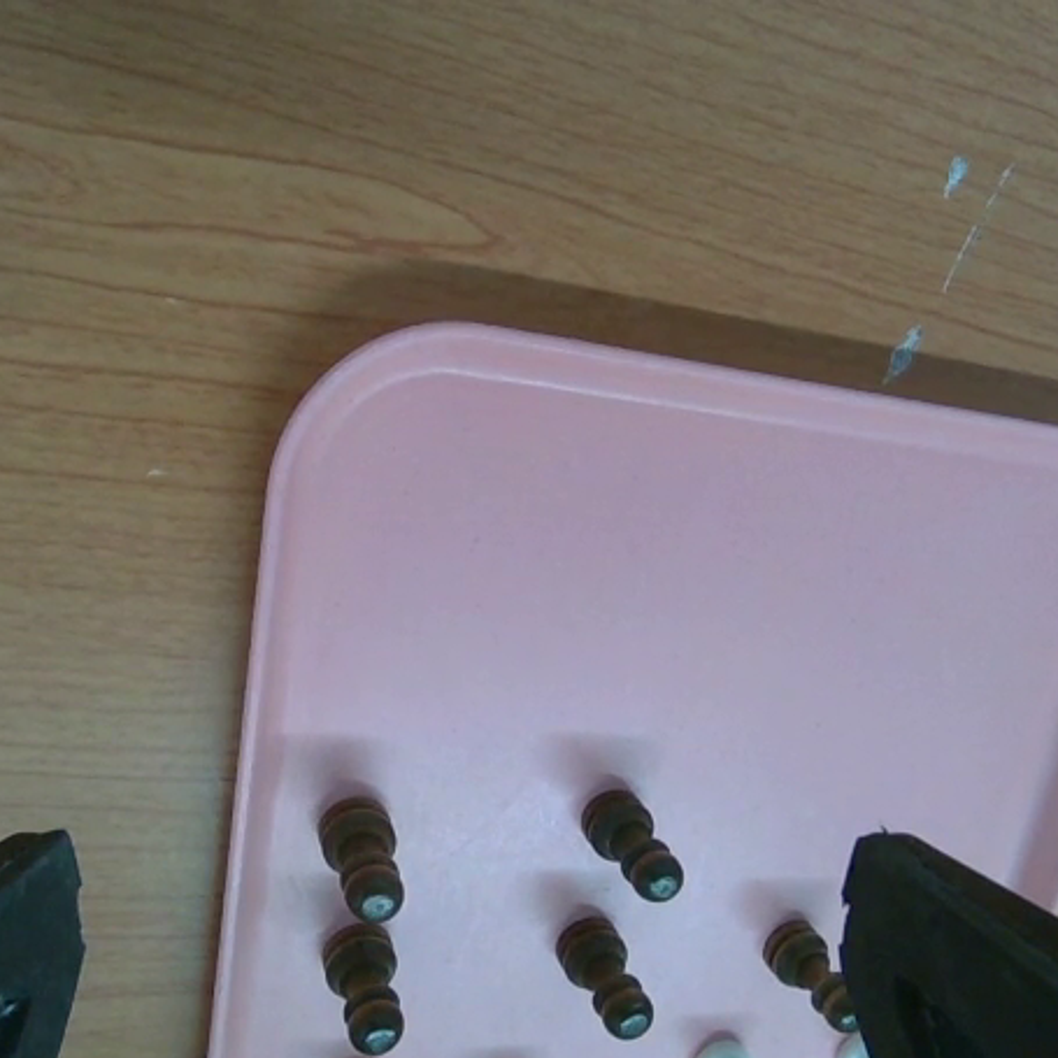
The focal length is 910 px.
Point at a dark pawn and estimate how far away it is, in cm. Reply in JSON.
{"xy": [617, 824], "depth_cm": 20.2}
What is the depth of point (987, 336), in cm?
20.7
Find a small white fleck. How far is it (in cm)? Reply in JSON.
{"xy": [901, 359], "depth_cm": 20.3}
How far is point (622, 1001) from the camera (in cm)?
19.6
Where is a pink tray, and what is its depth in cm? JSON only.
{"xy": [815, 615], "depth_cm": 21.2}
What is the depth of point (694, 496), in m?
0.20
